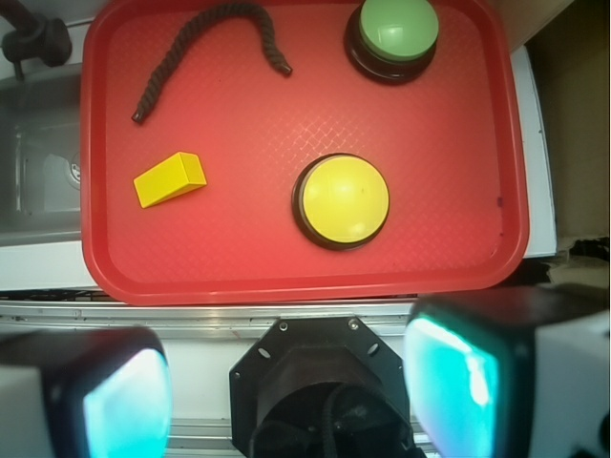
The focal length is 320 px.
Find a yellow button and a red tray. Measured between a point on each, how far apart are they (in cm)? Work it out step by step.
Yellow button: pixel (342, 200), depth ~ 27.3 cm
Red tray: pixel (285, 257), depth ~ 30.3 cm
Offset across the image ~ 7.1 cm
Depth offset = 30.3 - 27.3 = 3.0 cm
Distance = sqrt(offset across the image**2 + depth offset**2) = sqrt(7.1**2 + 3.0**2) = 7.7 cm
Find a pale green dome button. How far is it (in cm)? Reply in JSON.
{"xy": [394, 30], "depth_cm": 28.0}
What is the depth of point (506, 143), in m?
0.30
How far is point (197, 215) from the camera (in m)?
0.30
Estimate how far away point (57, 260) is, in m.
0.31
